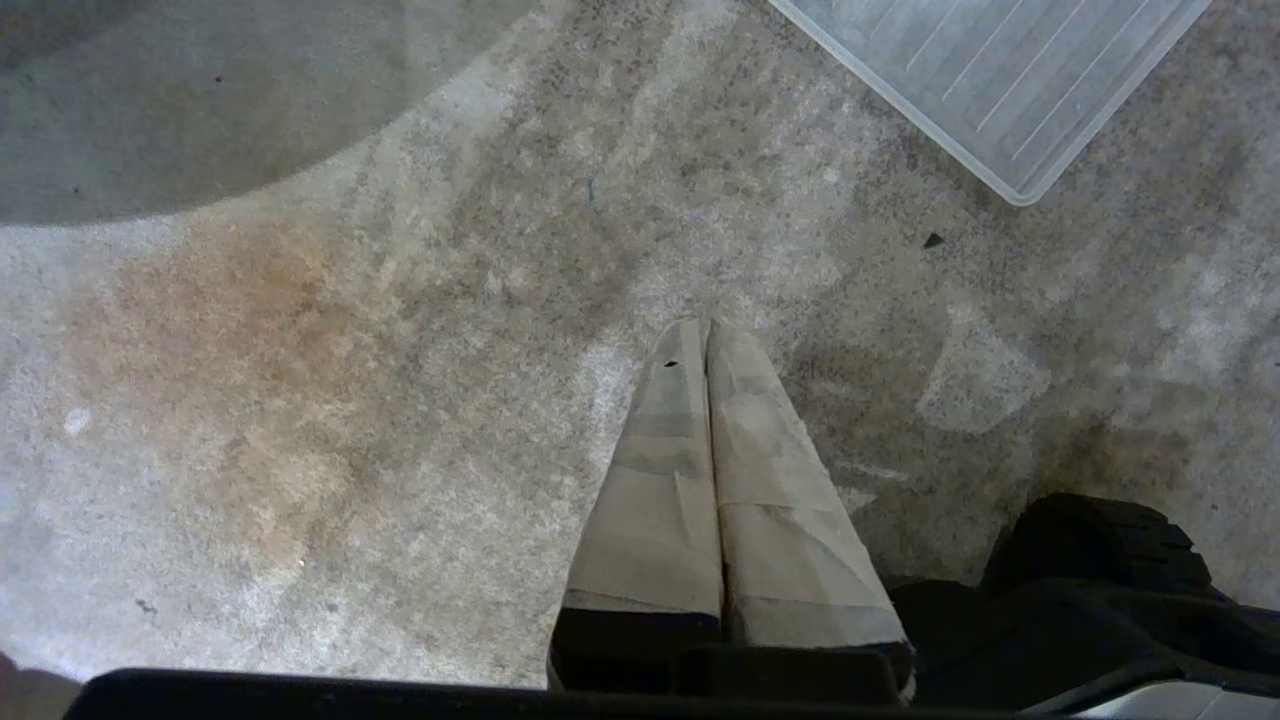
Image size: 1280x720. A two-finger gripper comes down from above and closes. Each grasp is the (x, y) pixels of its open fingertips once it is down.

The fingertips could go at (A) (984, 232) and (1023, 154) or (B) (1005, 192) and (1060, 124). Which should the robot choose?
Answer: A

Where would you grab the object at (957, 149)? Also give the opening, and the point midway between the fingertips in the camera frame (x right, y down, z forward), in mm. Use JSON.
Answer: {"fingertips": [[956, 188], [983, 140]], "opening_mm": 36, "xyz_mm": [231, -144, 451]}

